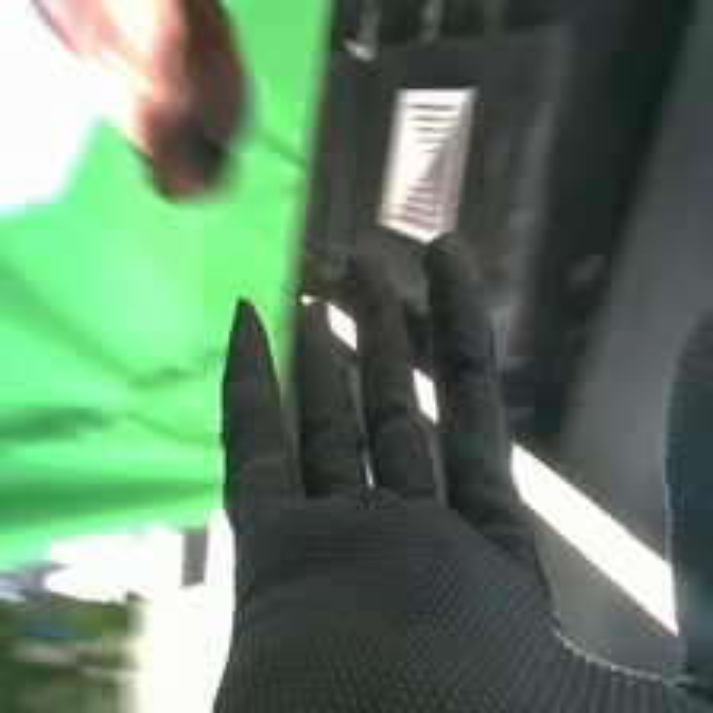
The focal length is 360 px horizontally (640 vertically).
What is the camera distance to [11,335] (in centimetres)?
94.9

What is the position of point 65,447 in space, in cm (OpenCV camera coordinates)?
(-88.9, 15.9, 107.3)

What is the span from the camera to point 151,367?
1.16m

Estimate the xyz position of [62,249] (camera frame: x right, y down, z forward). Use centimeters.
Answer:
(-81.0, -15.8, 96.8)

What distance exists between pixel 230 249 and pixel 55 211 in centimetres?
45.6

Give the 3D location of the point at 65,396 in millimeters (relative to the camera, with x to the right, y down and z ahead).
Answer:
(-865, 71, 1045)

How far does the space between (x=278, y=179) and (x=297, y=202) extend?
83mm

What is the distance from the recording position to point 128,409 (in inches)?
45.34

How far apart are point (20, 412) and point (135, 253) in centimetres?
38.7

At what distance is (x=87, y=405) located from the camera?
1.08 m

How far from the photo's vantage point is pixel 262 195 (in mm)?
1229

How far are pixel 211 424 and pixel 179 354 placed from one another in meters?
0.20

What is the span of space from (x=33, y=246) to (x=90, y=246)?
12.0 cm

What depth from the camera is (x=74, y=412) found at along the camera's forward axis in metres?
1.07

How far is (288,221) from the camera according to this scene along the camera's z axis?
4.239ft

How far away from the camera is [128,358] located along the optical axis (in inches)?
44.03

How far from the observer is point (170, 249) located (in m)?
1.11

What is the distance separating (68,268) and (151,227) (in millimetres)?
215
